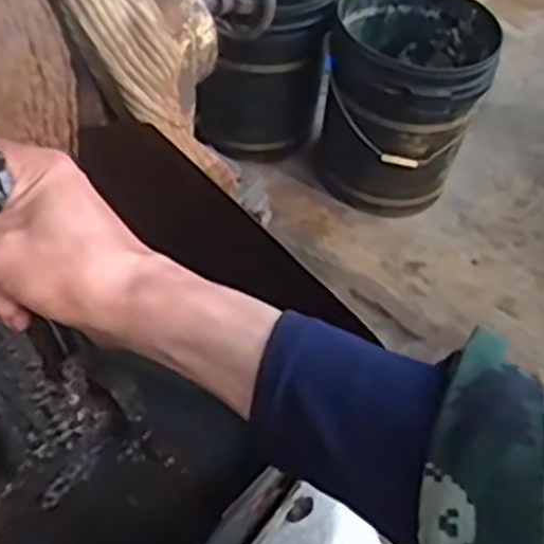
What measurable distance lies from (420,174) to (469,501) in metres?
1.557

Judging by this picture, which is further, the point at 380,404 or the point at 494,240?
the point at 494,240

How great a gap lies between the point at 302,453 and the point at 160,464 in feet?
1.001

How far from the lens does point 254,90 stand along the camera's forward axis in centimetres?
189.4

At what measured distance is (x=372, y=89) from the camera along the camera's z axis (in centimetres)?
168.6

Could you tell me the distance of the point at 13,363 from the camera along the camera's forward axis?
0.546 meters

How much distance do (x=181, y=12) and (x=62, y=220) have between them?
0.429 metres

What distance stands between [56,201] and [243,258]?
218 millimetres

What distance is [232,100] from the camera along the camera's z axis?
1.910 meters

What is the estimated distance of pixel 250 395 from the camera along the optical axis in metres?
0.369

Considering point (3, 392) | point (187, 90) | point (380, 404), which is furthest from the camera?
point (187, 90)

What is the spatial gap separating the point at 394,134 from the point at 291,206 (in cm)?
35.8

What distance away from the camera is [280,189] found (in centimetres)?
205.6

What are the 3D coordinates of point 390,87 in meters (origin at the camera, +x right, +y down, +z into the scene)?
(0.243, -0.382, 1.665)

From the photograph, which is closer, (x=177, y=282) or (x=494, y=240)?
(x=177, y=282)

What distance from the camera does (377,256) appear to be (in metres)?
1.869

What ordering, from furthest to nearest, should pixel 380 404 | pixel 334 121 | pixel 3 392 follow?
1. pixel 334 121
2. pixel 3 392
3. pixel 380 404

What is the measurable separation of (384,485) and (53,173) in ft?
0.681

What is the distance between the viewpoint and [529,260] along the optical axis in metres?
1.903

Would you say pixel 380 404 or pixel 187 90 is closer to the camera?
pixel 380 404

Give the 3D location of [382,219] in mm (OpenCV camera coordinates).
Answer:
(263, -126, 1937)

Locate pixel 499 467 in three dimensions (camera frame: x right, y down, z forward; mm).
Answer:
(89, 76, 324)

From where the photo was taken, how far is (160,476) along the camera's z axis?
639 mm
